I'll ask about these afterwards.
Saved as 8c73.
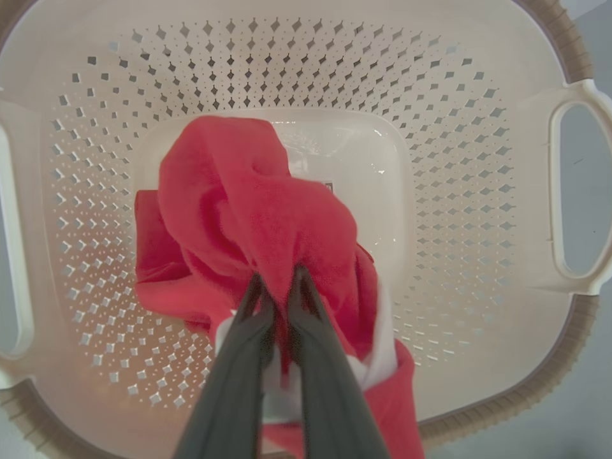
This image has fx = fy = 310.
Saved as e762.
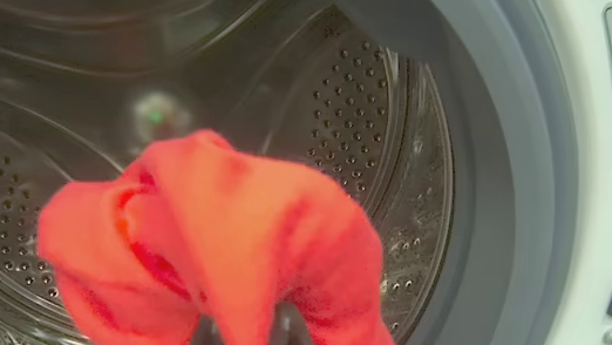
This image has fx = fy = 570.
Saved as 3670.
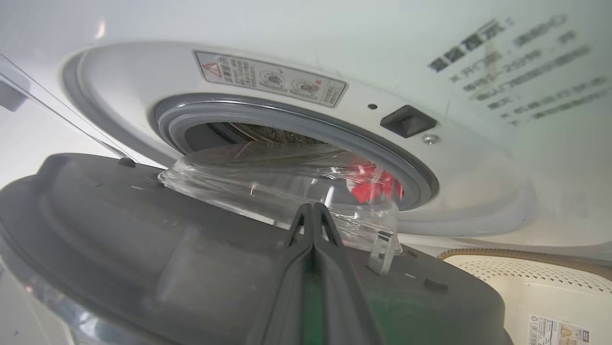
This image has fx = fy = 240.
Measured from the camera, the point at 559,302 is 0.373 m away.
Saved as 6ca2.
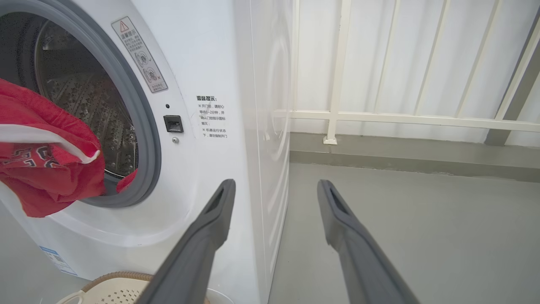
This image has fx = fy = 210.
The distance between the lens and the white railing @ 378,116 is 1.079 m.
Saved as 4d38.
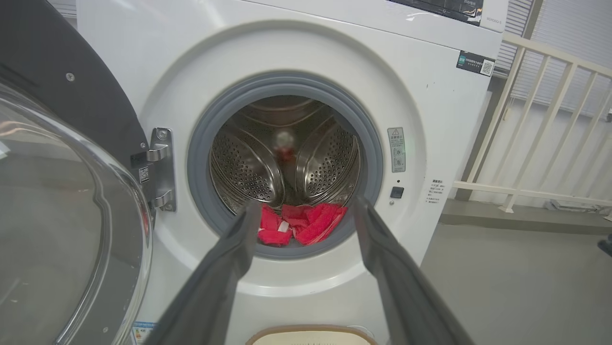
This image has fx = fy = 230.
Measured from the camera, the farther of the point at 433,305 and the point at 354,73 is the point at 354,73.
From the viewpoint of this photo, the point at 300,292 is 0.484 m away.
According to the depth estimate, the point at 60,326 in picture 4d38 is 0.230 m from the camera.
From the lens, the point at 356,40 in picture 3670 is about 0.086 m away.
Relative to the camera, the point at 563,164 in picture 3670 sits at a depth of 0.117 m.
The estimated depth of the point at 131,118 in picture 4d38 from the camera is 0.279 m.
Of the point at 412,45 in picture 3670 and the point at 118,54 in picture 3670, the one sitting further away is the point at 118,54 in picture 3670.
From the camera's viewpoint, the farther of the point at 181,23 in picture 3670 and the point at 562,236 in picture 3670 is the point at 562,236 in picture 3670.
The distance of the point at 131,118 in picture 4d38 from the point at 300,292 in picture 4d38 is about 0.422 m.
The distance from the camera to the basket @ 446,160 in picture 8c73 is 0.209 m.
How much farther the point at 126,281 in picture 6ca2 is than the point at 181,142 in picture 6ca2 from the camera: 0.168 m.
